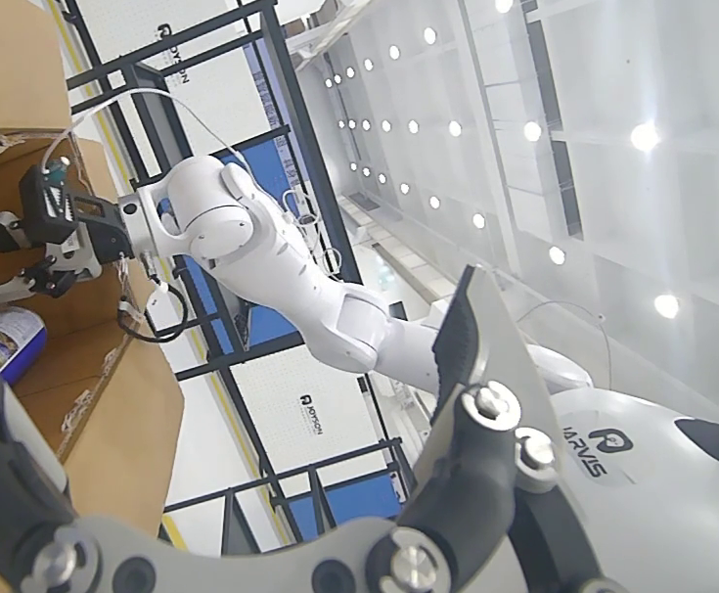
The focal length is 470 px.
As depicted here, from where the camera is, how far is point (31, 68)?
0.346 m

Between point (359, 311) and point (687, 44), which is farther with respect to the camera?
point (687, 44)

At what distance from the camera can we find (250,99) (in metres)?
2.977

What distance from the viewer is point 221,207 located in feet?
1.511

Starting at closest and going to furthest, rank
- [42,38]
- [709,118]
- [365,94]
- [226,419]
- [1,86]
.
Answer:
1. [1,86]
2. [42,38]
3. [226,419]
4. [709,118]
5. [365,94]

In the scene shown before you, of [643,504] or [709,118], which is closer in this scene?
[643,504]

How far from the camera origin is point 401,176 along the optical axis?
7003mm

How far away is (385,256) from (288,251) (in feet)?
20.430

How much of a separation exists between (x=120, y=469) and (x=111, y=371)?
0.091 meters

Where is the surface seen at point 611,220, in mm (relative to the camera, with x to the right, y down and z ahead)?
(2450, -763, 5226)

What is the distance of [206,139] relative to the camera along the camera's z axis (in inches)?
117.67

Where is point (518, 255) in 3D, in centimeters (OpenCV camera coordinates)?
(186.0, -49.9, 616.1)

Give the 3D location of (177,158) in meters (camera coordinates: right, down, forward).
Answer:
(-0.453, -0.351, 1.109)

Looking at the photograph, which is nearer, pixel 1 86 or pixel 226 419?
pixel 1 86

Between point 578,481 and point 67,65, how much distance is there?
317.8 cm

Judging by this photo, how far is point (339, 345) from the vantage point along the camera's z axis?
61.3cm

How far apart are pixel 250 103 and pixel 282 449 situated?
2.735 metres

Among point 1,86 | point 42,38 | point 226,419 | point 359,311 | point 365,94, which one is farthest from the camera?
point 365,94

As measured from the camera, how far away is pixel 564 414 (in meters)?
0.553

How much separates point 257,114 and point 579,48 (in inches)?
133.68

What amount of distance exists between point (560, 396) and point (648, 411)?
0.082 m

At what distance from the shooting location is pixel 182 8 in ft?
8.647

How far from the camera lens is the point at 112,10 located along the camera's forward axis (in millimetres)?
2529
